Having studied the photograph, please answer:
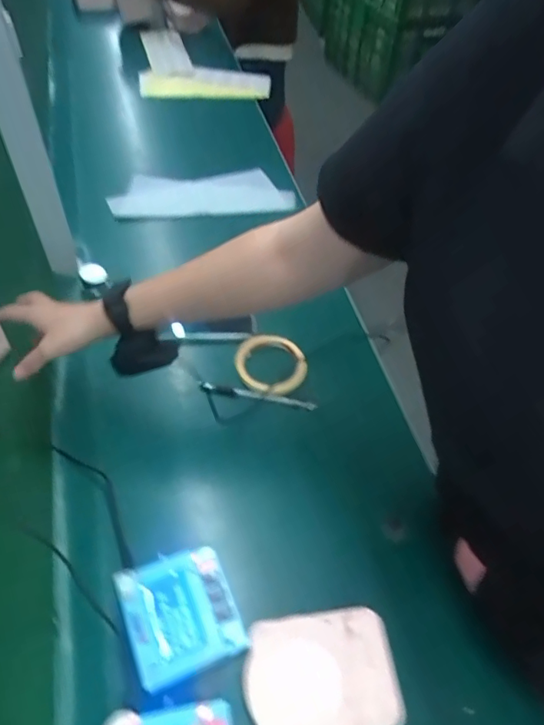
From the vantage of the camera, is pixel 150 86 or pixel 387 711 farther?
pixel 150 86

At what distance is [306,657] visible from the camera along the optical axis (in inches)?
18.20

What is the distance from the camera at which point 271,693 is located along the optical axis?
0.443m

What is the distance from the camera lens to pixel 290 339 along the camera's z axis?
735 millimetres

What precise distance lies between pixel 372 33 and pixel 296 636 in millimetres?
2761

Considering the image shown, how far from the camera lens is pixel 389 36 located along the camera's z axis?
2268 mm

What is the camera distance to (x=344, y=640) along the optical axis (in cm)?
47.5

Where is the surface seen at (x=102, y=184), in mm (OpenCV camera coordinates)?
(-393, -413, 1196)

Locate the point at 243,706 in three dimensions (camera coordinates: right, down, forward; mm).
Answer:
(-26, 316, 473)

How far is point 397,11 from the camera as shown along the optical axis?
222.2cm

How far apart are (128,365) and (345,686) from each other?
364mm

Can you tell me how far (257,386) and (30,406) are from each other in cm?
29.2

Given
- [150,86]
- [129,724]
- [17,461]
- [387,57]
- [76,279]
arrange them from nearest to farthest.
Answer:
[129,724], [17,461], [76,279], [150,86], [387,57]

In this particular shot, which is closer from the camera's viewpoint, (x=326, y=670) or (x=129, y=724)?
(x=129, y=724)

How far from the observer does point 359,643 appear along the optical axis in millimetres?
475

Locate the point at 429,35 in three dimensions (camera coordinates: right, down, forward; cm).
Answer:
(69.8, -145.3, 229.1)

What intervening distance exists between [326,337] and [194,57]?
0.992 m

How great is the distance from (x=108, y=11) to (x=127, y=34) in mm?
209

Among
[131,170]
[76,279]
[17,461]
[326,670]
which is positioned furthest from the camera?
[131,170]

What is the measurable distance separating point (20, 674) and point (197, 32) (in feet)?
4.786

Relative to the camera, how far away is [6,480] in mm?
588

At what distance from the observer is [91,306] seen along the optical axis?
1.775ft

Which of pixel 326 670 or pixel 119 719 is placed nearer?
pixel 119 719
